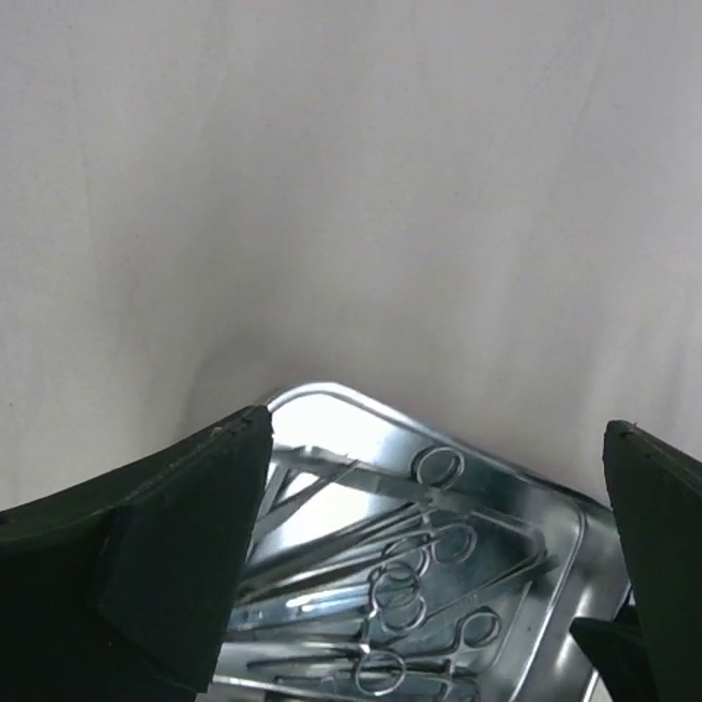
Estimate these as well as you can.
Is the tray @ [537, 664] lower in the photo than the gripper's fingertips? Yes.
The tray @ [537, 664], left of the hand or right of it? For the tray @ [537, 664], it's right.
